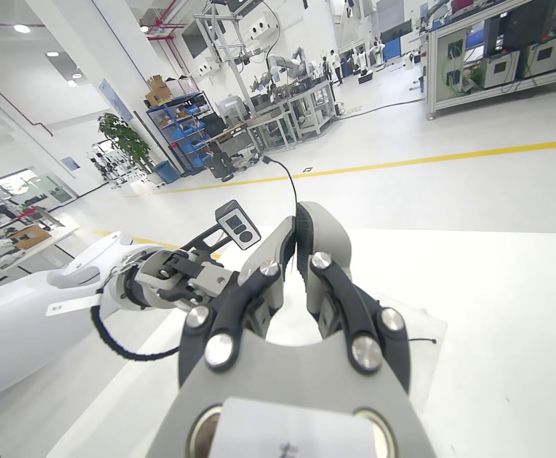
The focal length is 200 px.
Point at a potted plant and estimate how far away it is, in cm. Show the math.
Location: (124, 139)
Endpoints: (119, 149), (136, 133)
Size in pixels = sqrt((136 - 119)^2 + (149 - 133)^2) = 23 px
Real size: about 52.6 cm
Depth = focal length * real size / size in pixels = 200 * 52.6 / 23 = 457.4 cm
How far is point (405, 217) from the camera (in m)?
1.422
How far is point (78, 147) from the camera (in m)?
4.712
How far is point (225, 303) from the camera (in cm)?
7.2
